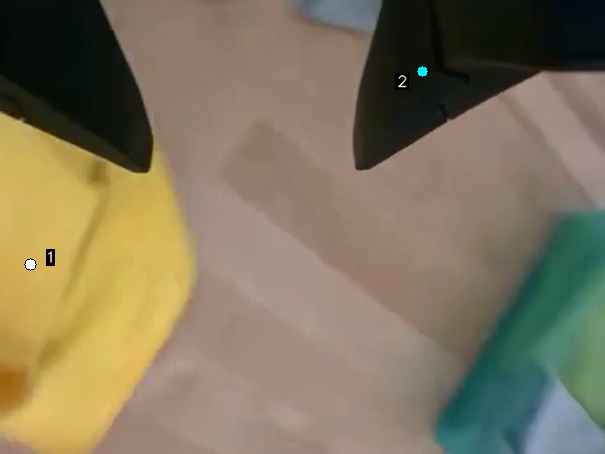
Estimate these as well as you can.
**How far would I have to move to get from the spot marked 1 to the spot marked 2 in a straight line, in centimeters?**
21.9 centimetres.

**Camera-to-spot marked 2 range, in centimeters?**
6.4 centimetres.

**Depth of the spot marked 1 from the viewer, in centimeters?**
20.7 centimetres.

